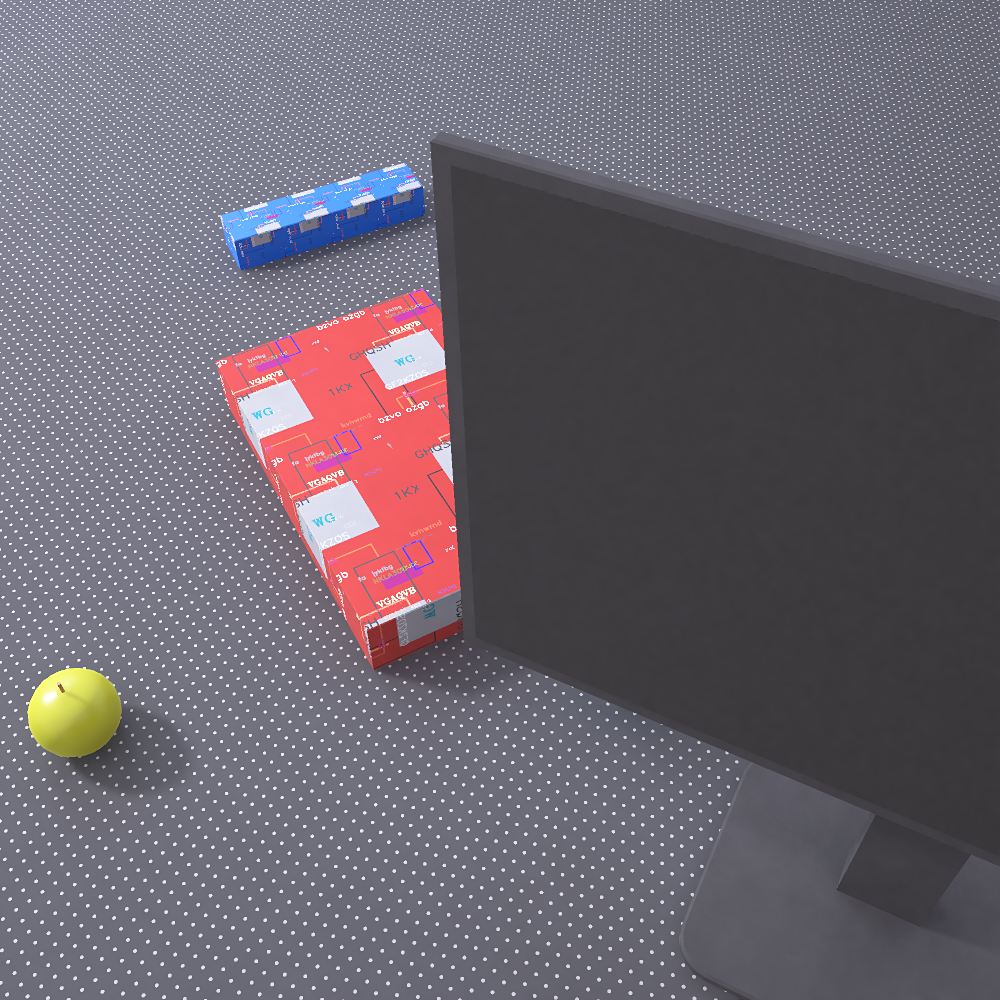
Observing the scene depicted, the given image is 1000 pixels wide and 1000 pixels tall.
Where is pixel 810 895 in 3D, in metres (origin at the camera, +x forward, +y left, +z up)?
(0.771, -0.204, -0.259)

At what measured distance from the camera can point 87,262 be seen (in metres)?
1.221

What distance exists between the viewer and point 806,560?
543mm

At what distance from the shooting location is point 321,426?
98.9cm

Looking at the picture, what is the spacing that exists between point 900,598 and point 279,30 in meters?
1.274

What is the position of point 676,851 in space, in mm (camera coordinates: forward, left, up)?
(802, -120, -240)

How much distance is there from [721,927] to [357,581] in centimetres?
35.3

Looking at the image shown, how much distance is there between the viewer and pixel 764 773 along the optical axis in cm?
82.8

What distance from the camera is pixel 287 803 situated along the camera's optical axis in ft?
2.720

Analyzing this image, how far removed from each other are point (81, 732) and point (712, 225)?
594mm

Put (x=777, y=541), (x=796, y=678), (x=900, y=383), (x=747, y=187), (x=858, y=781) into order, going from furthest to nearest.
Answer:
1. (x=747, y=187)
2. (x=858, y=781)
3. (x=796, y=678)
4. (x=777, y=541)
5. (x=900, y=383)

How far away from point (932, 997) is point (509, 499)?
0.421 m

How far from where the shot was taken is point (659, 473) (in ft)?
1.797

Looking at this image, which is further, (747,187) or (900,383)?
(747,187)

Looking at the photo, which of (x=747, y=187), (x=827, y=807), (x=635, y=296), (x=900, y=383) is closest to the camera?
(x=900, y=383)

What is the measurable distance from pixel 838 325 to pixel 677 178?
0.910 meters

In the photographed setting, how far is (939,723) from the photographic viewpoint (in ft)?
1.912

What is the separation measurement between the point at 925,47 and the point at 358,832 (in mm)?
1210

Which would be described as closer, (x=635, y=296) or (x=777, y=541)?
(x=635, y=296)

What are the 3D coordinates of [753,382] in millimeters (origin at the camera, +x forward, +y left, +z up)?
(481, -104, 48)

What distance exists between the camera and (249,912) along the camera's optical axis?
779 mm

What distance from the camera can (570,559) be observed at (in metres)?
0.630

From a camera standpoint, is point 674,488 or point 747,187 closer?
point 674,488
